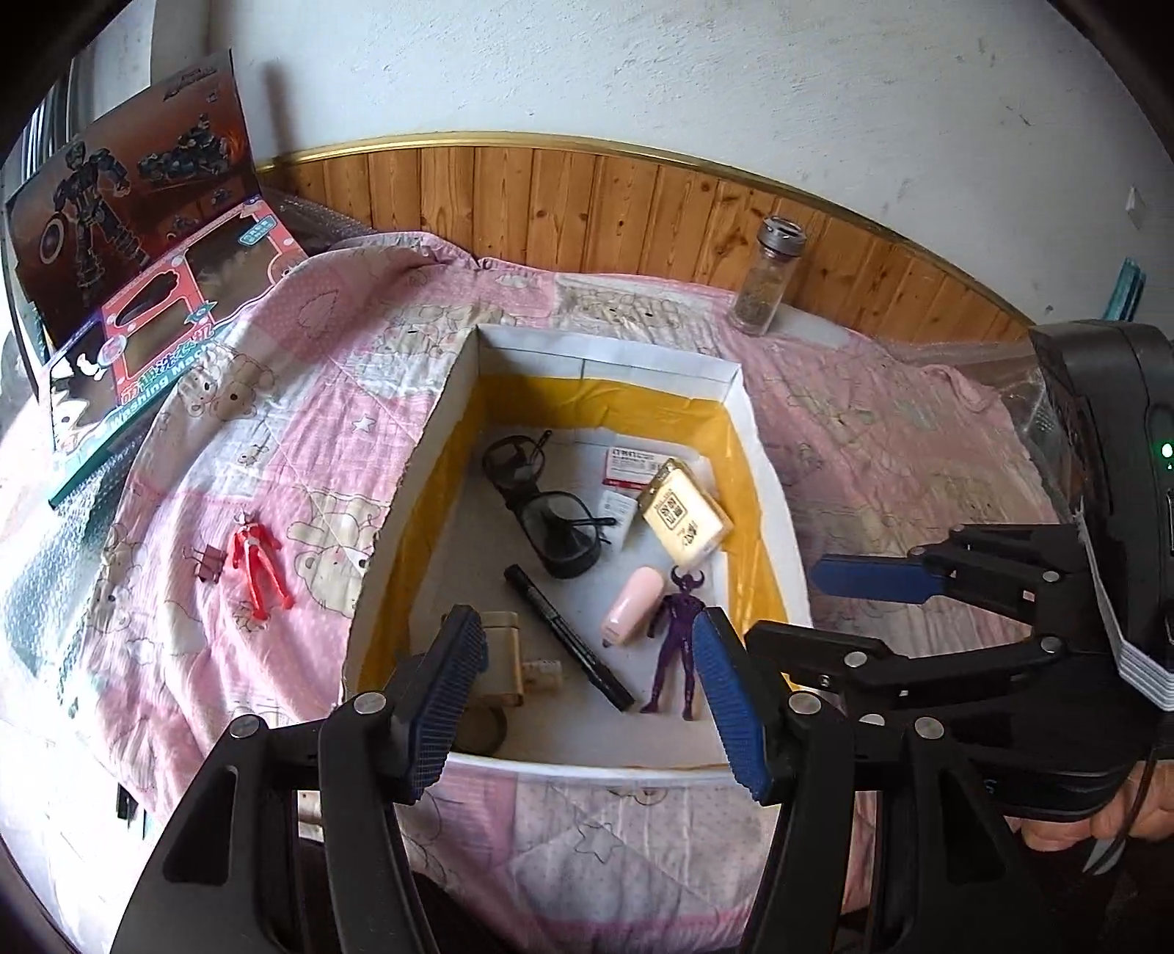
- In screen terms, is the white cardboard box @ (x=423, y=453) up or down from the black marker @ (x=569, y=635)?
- Up
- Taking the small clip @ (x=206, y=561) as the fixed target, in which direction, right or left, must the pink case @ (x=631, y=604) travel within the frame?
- Left
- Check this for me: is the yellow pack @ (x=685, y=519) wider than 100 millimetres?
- Nope
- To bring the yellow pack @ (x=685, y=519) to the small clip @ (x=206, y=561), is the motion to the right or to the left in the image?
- Left
